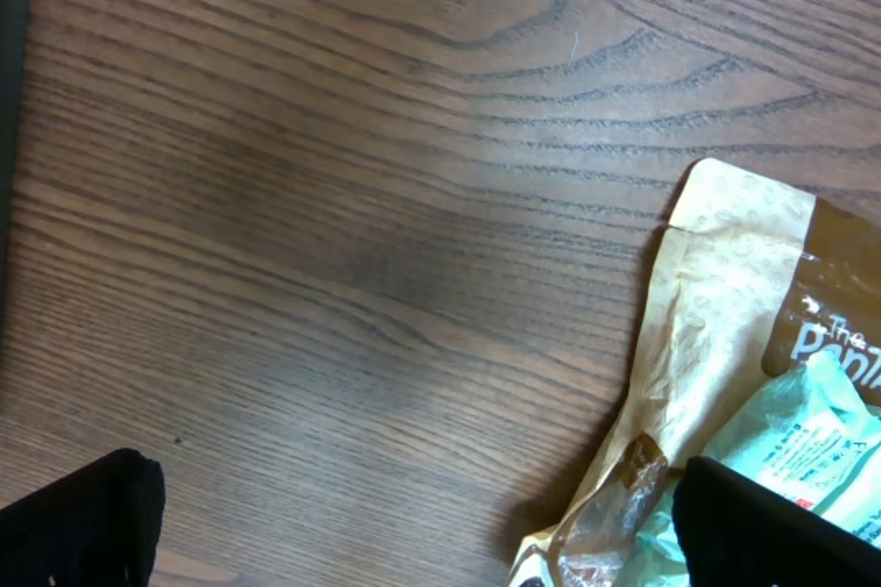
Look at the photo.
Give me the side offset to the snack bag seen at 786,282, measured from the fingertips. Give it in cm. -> 13 to the right
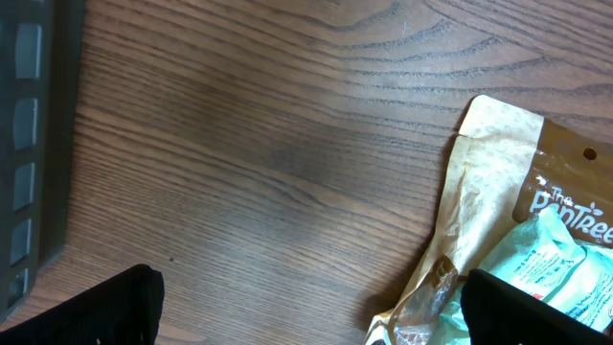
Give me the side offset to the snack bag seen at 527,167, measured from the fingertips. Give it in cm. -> 14 to the right
